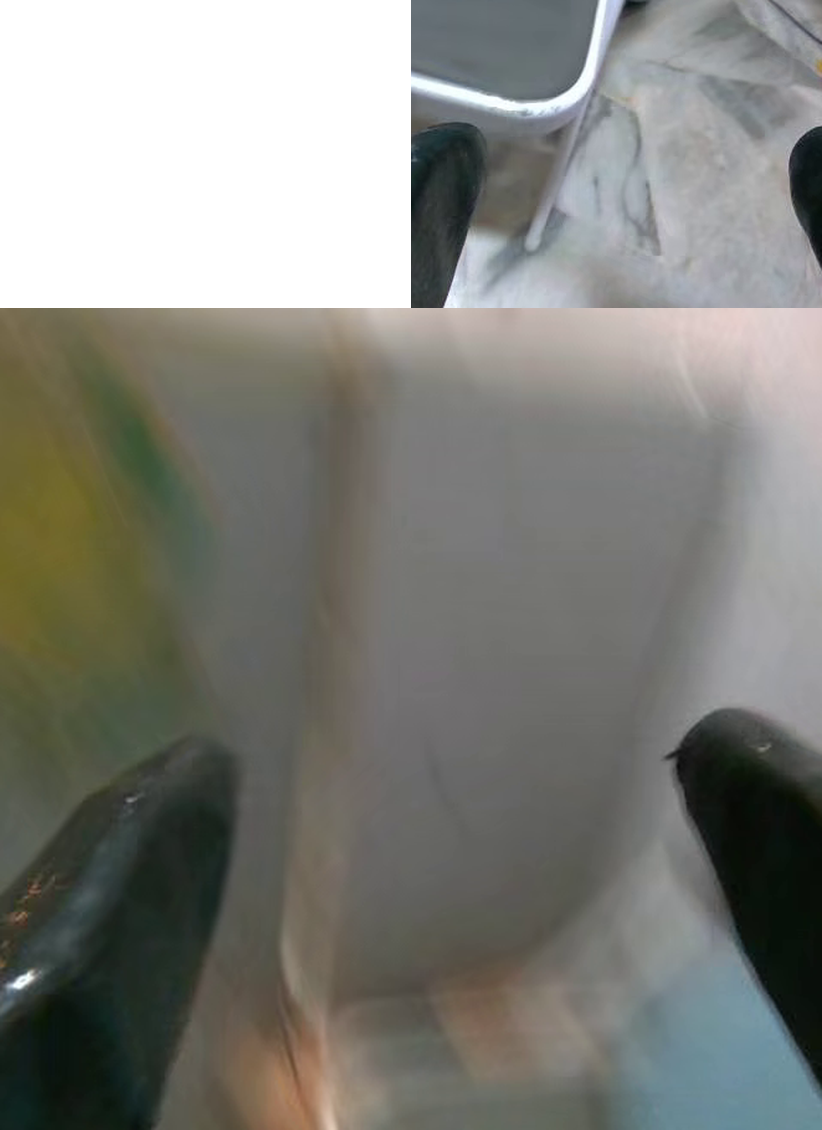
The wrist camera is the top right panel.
closest to cam between the point at [619, 263] and the point at [683, 14]?
=> the point at [619, 263]
I'm checking: the point at [606, 188] further than 120 cm from the camera? Yes or no?
=> no
Pick the farther one: the point at [786, 34] or the point at [610, 131].
=> the point at [786, 34]
Depth estimate for the point at [718, 234], please.
=> 87 cm
Depth to the point at [523, 300], please.
=> 74 cm
Work out how far the point at [786, 34] is from the point at [619, 263].
=> 63 cm
